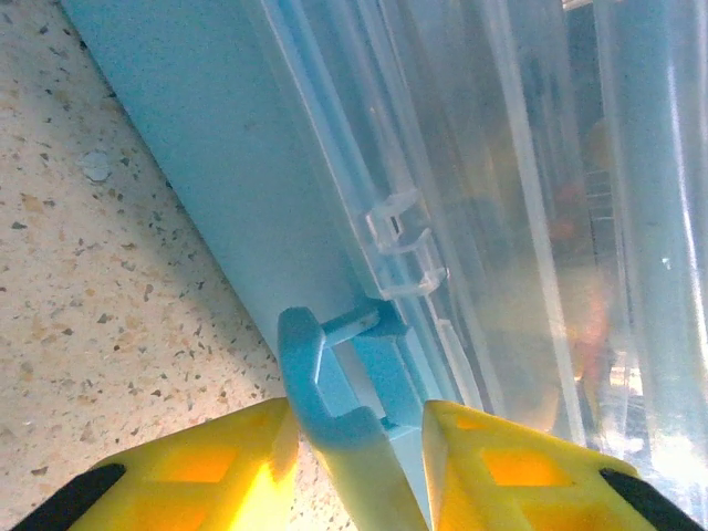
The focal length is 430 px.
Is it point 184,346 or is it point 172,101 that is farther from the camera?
point 184,346

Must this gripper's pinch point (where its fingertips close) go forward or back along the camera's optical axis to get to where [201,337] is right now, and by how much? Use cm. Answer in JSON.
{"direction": "forward", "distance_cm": 4.3}

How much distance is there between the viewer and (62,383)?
4.14 inches

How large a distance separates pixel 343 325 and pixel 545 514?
0.160 ft

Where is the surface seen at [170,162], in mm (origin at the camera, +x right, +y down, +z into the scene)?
(-50, -28, 117)

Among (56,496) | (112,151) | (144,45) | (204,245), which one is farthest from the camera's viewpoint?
(204,245)

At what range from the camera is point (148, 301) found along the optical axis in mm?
123

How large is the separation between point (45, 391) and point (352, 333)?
0.076 meters

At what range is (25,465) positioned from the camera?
9.9 cm

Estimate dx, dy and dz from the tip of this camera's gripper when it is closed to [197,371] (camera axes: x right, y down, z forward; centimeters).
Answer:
(-5.0, -0.1, 4.2)

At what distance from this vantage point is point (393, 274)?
8.9 centimetres

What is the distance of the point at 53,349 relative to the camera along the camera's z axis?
0.342ft

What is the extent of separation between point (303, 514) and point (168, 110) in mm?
152

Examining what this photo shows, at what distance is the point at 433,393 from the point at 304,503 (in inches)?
4.11

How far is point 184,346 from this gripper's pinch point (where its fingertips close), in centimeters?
6.6

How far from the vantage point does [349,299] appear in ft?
0.320

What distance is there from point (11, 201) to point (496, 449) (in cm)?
11.6

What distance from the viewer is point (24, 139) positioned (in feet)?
0.333

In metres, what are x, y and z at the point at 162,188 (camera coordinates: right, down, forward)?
(-0.057, -0.023, 0.128)

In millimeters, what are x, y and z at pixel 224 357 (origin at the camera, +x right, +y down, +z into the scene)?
(-43, 31, 143)

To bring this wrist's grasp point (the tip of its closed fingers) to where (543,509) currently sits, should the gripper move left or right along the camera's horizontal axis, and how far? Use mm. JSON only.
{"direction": "right", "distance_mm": 24}

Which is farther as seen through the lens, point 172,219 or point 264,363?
point 264,363

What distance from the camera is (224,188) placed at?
103mm

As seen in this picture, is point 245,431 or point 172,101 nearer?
point 245,431

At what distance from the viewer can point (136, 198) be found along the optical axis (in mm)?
122

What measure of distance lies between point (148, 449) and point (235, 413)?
1.7 cm

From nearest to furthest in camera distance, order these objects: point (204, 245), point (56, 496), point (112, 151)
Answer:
point (56, 496) < point (112, 151) < point (204, 245)
